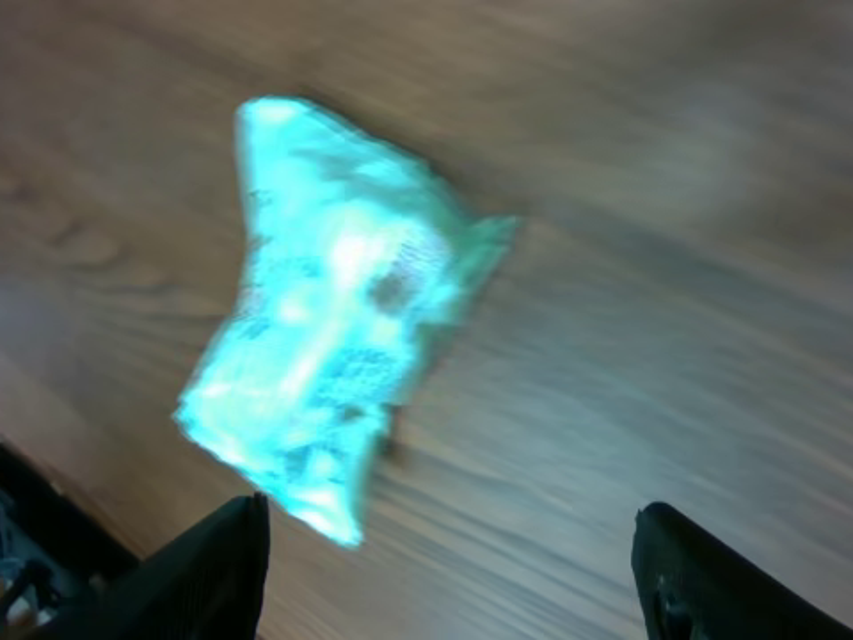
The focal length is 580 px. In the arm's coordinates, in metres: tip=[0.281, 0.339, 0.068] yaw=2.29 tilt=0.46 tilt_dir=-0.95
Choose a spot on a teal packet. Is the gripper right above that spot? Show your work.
Teal packet: at (374, 258)
Spot straight below the gripper: (579, 352)
Error right in the image ~ -0.053 m
Error up in the image ~ 0.024 m
Image right, in the arm's axes = (cos(yaw), sin(yaw)) = (cos(2.29), sin(2.29)) = (-0.659, 0.752)
Image up, in the arm's axes = (-sin(yaw), cos(yaw)) = (-0.752, -0.659)
Move = error right * image right + error up * image up = -0.053 * (-0.659, 0.752) + 0.024 * (-0.752, -0.659) = (0.017, -0.056) m
New position = tip + move = (0.281, 0.339) + (0.017, -0.056) = (0.298, 0.283) m
Length of the move = sqrt(0.017**2 + (-0.056)**2) = 0.059 m
Lined up (within 0.02 m)? 0.059 >= 0.02, so no
